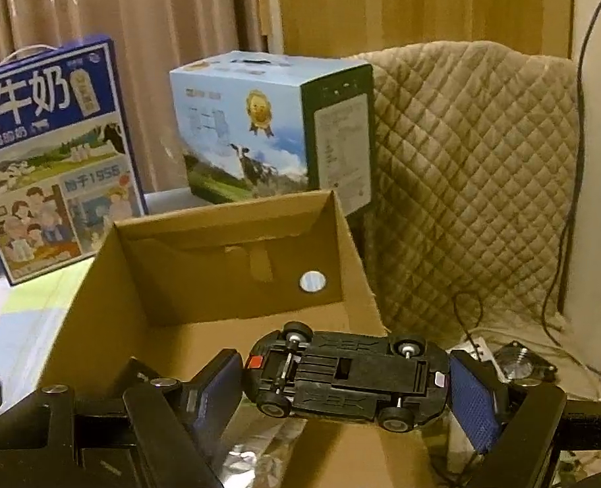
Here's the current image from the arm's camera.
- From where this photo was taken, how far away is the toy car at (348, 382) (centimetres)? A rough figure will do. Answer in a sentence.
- It's roughly 13 cm from the lens.
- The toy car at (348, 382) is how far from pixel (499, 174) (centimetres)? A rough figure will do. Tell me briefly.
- Roughly 71 cm in a straight line.
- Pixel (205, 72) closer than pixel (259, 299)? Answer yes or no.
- No.
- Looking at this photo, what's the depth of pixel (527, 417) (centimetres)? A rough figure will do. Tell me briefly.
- About 8 cm.
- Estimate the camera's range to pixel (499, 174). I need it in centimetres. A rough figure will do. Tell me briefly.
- Roughly 75 cm from the viewpoint.
